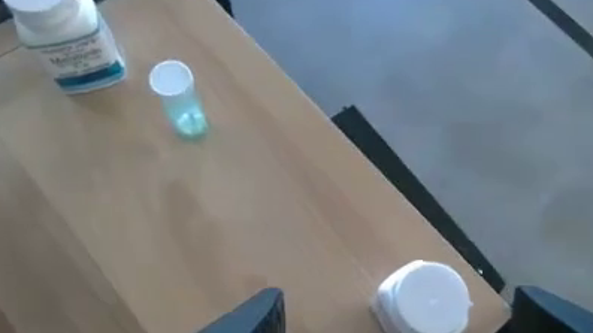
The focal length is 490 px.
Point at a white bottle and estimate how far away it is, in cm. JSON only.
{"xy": [60, 26], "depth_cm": 30.3}
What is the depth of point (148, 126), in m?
0.361
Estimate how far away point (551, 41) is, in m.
1.696
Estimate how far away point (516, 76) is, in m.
1.633
